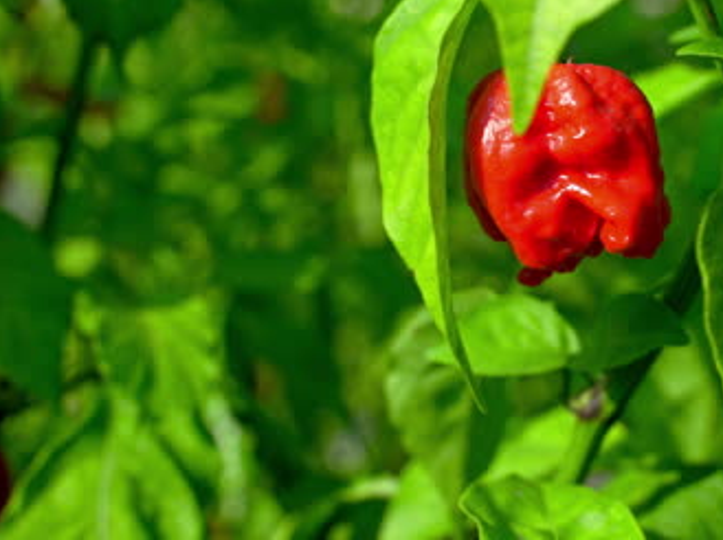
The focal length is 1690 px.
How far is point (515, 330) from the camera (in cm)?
33.1
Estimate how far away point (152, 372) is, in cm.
39.4
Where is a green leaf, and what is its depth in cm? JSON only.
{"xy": [440, 411], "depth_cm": 36.9}
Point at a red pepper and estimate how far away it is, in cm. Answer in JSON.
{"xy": [568, 170], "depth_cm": 28.9}
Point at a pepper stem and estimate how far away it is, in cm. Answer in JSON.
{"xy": [620, 385], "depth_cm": 32.2}
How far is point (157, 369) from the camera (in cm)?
39.4
